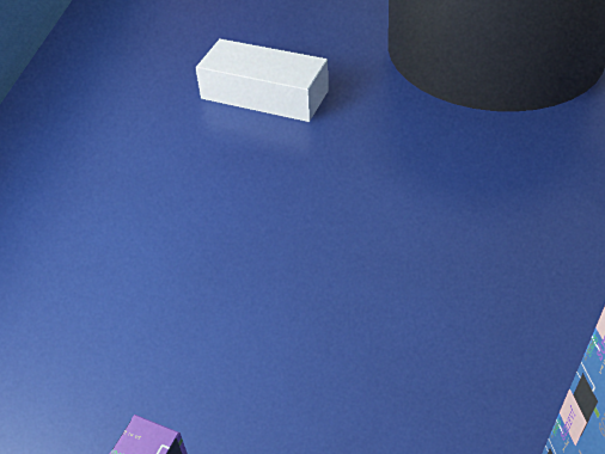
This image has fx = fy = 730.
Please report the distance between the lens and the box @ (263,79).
Depth: 592 millimeters.
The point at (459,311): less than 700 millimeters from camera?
Yes
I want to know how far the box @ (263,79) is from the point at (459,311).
Straight line: 251 millimeters.
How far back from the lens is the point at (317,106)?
About 615 millimeters.
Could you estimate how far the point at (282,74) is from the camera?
I'd estimate 595 millimeters.
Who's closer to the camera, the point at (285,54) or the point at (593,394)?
The point at (593,394), I think.
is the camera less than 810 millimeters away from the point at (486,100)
Yes
